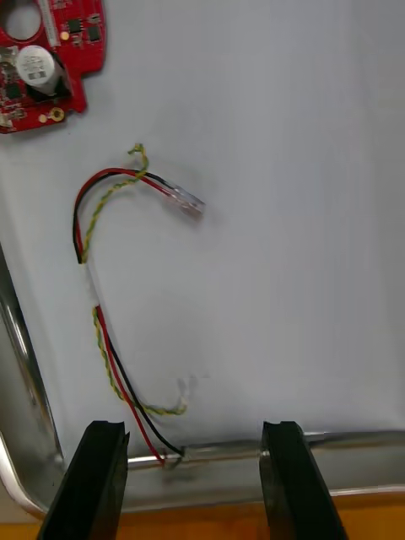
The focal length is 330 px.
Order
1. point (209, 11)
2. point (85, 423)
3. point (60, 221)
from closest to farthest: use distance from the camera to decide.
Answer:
point (209, 11) → point (60, 221) → point (85, 423)

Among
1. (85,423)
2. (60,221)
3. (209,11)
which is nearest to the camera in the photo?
(209,11)

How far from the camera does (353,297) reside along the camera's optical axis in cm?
16.8

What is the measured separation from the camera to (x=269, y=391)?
0.606ft

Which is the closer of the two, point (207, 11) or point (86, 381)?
point (207, 11)

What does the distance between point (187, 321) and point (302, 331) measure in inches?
2.39

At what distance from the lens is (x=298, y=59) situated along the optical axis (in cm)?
14.6

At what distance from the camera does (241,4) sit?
143mm

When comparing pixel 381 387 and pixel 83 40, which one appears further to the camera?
pixel 381 387

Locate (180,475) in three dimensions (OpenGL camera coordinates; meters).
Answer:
(-0.009, -0.116, -0.186)

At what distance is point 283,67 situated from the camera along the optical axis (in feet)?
0.48

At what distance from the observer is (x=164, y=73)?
152 mm

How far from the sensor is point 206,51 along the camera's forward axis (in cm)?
14.9

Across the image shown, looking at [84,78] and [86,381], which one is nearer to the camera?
[84,78]

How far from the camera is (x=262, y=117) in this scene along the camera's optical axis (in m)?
0.15

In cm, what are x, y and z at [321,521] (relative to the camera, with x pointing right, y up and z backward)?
(2.8, -5.6, -7.3)

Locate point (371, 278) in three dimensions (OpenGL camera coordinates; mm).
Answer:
(88, -5, -165)

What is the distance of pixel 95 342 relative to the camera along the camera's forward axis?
0.611 feet

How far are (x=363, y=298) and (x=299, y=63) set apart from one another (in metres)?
0.12

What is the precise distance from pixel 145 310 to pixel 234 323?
0.05 metres

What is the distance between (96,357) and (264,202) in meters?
0.12

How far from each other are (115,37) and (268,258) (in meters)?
0.13

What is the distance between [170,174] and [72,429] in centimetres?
16.1
